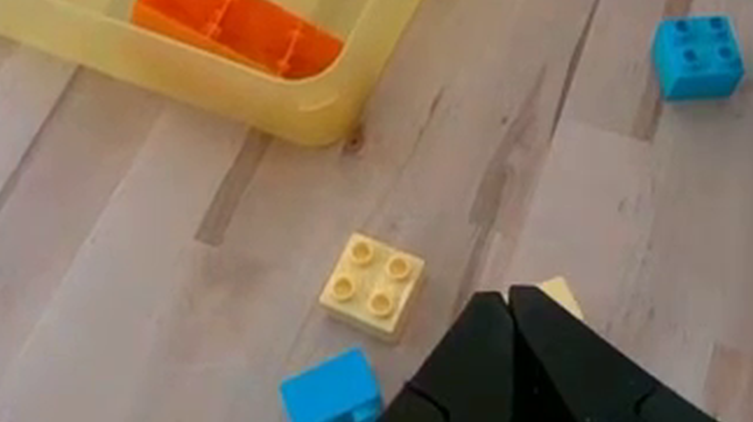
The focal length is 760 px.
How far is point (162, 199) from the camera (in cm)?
33.4
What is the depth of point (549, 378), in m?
0.078
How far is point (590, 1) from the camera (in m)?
0.377
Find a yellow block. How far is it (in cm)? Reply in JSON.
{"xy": [376, 283], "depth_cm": 29.5}
